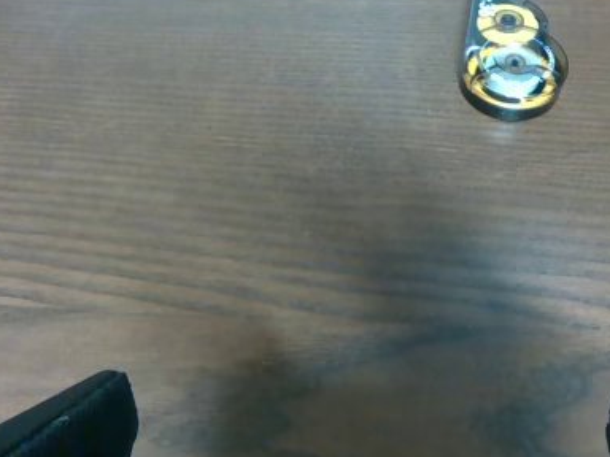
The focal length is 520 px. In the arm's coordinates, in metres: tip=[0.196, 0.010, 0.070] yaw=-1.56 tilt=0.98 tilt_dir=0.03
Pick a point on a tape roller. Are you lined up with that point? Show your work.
Tape roller: at (513, 73)
Going straight down, the gripper lands at: (369, 449)
Offset right in the picture ≈ 0.063 m
Offset up in the picture ≈ 0.151 m
Picture right, in the arm's axes = (cos(yaw), sin(yaw)) = (cos(-1.56), sin(-1.56)) = (0.011, -1.000)
Picture up, in the arm's axes = (-sin(yaw), cos(yaw)) = (1.000, 0.011)
Move = offset right × picture right + offset up × picture up = 0.063 × (0.011, -1.000) + 0.151 × (1.000, 0.011) = (0.152, -0.061) m
New position = tip + move = (0.196, 0.010) + (0.152, -0.061) = (0.348, -0.051) m
Length of the move = √(0.152² + (-0.061)²) = 0.164 m
Lined up (within 0.02 m)? 0.164 ≥ 0.02, so no
